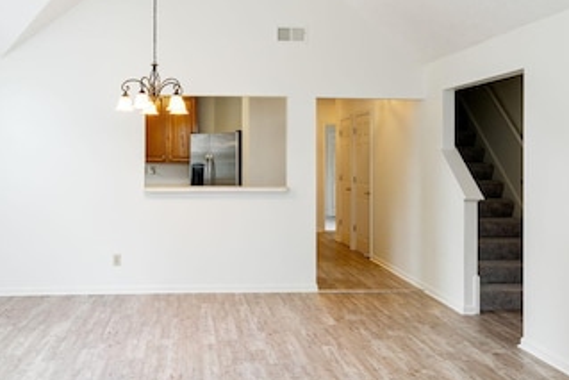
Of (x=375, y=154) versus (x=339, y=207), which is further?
(x=339, y=207)

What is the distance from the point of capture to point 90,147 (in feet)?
17.0

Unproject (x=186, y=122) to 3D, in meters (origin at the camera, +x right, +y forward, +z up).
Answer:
(-1.50, 8.00, 1.03)

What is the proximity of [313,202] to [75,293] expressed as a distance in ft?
8.35

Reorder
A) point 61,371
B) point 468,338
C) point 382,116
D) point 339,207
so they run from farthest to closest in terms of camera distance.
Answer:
point 339,207 → point 382,116 → point 468,338 → point 61,371

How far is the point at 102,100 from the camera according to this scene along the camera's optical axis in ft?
17.0

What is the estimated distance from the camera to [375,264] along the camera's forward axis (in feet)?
23.7

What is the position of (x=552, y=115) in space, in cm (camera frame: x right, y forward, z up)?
(179, 392, 52)

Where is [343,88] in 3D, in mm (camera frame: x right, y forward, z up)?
(578, 5635, 1053)

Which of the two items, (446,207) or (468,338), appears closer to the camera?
(468,338)

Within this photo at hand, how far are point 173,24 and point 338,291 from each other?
3.19 m

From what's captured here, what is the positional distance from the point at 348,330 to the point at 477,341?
938 mm

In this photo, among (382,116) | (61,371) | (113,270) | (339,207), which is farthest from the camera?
(339,207)

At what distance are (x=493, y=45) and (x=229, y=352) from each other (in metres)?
3.16

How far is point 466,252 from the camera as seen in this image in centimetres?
508

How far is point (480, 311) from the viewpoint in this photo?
5.17m

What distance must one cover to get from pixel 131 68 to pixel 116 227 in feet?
5.21

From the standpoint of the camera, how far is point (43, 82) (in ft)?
16.6

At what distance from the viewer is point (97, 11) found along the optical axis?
16.7ft

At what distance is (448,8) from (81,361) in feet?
12.7

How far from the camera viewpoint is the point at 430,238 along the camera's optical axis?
226 inches

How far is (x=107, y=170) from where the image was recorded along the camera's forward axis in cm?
524

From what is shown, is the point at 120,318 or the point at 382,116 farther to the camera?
the point at 382,116
